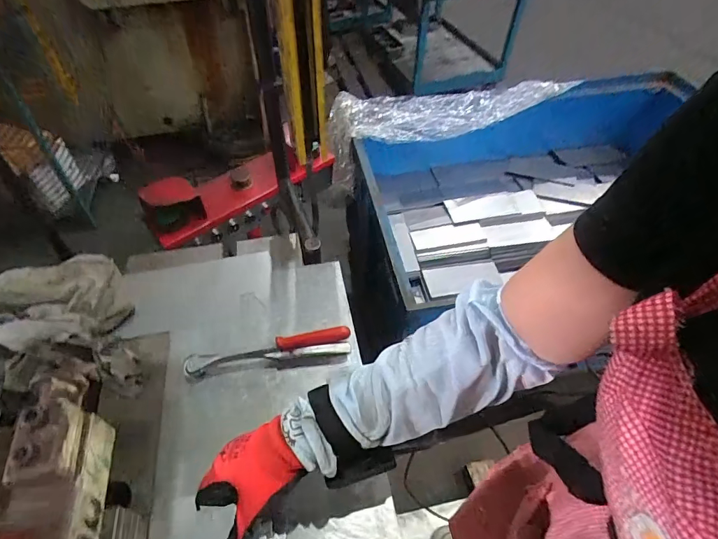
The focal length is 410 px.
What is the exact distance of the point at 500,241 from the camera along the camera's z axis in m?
1.632

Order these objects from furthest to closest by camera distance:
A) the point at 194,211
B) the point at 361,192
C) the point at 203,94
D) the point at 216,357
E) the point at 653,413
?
the point at 203,94 > the point at 361,192 > the point at 194,211 > the point at 216,357 > the point at 653,413

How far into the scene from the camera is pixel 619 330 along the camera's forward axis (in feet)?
0.670

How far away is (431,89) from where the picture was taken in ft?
8.592

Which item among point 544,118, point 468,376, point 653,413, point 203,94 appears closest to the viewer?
point 653,413

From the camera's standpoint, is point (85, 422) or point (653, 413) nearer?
point (653, 413)

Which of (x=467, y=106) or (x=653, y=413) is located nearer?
(x=653, y=413)

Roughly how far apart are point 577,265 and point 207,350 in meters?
0.443

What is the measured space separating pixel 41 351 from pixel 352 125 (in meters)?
1.215

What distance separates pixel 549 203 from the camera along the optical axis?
1695 millimetres

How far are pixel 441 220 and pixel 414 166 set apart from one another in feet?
0.912

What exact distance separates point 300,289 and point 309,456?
1.007 feet

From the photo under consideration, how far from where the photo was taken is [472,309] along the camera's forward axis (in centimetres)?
34.8

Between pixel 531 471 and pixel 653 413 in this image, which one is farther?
pixel 531 471

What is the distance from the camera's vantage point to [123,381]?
49.9 cm

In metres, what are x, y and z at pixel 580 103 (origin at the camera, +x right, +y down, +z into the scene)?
(0.906, -0.686, 1.762)

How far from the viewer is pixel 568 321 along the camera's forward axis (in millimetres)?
288

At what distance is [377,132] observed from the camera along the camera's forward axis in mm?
1539

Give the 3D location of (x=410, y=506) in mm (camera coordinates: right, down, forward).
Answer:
(139, 670, 1166)

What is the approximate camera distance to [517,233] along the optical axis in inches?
64.96

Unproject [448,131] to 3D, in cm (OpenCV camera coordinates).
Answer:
(34.0, -53.6, 161.1)

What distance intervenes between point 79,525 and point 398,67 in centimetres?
270.2

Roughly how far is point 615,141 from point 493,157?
0.536 metres
